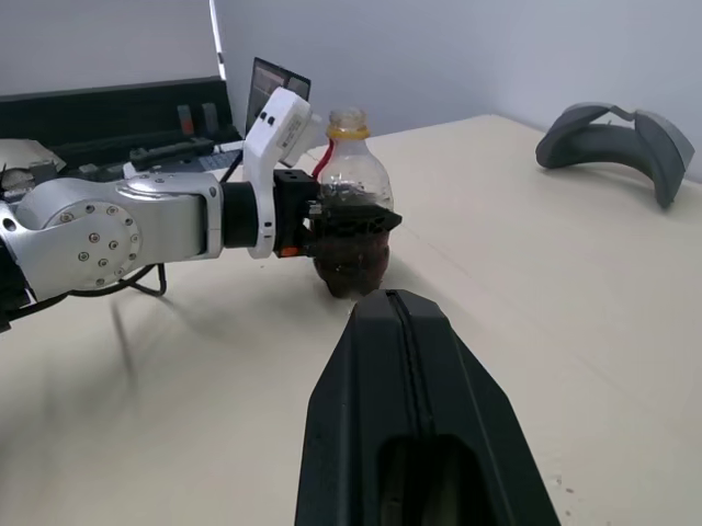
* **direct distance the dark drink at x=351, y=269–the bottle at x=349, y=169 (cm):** 8
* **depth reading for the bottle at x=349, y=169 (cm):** 33
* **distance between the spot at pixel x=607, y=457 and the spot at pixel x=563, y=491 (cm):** 4
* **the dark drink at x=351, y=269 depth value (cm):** 36
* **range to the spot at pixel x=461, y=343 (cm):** 7
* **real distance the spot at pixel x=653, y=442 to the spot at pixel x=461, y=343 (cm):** 28
